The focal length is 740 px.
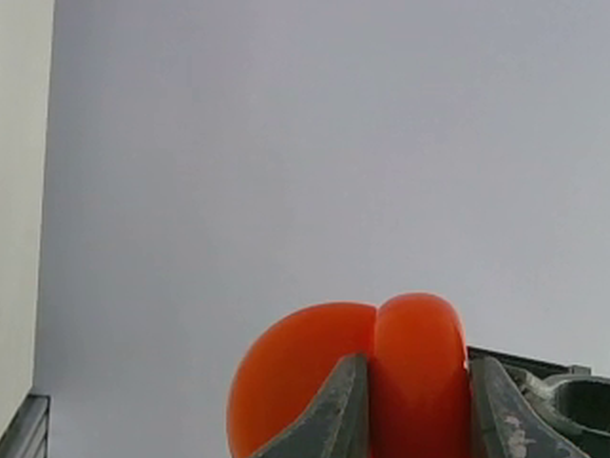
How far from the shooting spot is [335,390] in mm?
118

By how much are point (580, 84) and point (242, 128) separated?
0.379 meters

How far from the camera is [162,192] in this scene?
0.800m

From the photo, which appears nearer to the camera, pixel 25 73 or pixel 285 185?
pixel 25 73

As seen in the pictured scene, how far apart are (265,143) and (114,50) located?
6.55 inches

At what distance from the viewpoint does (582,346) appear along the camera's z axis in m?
0.893

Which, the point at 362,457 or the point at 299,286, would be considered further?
the point at 299,286

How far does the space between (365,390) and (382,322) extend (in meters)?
0.023

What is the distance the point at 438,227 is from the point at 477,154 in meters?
0.093

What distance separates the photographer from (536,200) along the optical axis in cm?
84.0

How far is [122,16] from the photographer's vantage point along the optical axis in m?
0.754

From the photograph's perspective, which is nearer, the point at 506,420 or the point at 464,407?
the point at 506,420

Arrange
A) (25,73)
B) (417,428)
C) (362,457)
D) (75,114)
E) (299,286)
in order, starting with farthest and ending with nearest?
(299,286) > (75,114) > (25,73) > (417,428) > (362,457)

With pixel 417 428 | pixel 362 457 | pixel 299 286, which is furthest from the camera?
pixel 299 286

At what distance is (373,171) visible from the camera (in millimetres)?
816

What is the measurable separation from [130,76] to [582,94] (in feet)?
1.589

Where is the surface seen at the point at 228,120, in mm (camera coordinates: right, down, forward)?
(-75, -110, 789)

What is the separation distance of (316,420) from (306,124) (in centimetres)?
70.6

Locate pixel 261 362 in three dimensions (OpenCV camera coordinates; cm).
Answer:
(-0.9, 2.8, 16.1)

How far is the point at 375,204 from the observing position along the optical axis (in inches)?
32.46

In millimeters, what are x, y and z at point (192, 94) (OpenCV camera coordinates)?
(-109, -134, 778)

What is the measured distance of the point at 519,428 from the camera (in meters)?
0.097

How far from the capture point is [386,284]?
849 mm
